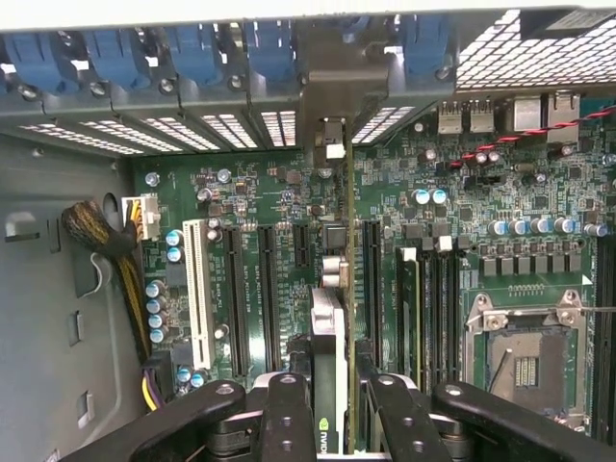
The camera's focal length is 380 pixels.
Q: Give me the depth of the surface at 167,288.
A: about 22.4 cm
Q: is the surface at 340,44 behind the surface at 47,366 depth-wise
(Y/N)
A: N
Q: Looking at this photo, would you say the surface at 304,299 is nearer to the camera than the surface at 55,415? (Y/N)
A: N
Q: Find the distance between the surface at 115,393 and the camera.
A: about 19.9 cm
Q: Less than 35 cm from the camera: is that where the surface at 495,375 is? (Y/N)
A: Y
